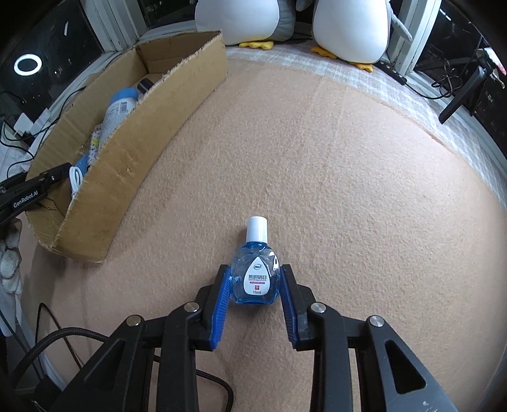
In image coordinates, must the box at (x=189, y=66) move up or down to reach the small blue eye-drop bottle?
Options: up | down
down
Is the width of the small blue eye-drop bottle greater than 4.3 centimetres?
Options: No | Yes
No
